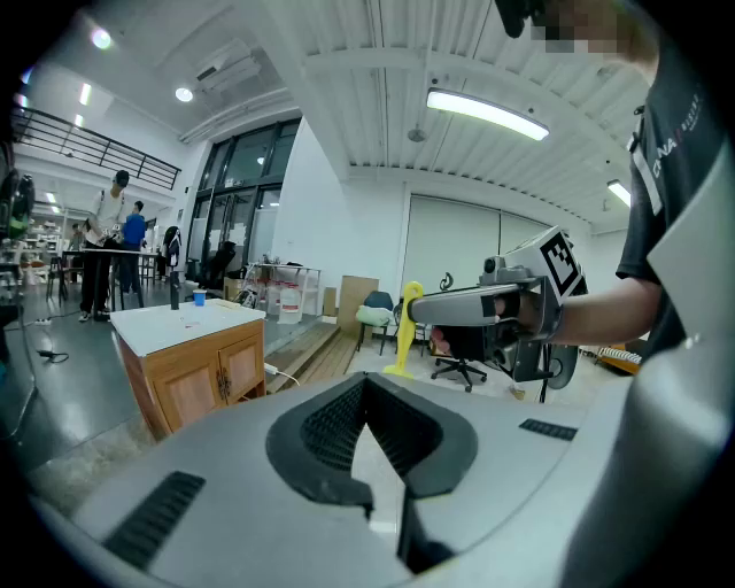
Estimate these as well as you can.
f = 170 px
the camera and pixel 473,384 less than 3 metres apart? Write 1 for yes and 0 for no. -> 1
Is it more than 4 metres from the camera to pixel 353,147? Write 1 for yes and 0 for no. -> 0
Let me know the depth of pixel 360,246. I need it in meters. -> 2.88 metres
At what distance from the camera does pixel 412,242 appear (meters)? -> 2.85 metres
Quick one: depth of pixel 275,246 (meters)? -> 3.04 metres
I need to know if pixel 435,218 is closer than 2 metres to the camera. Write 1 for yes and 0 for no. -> 0
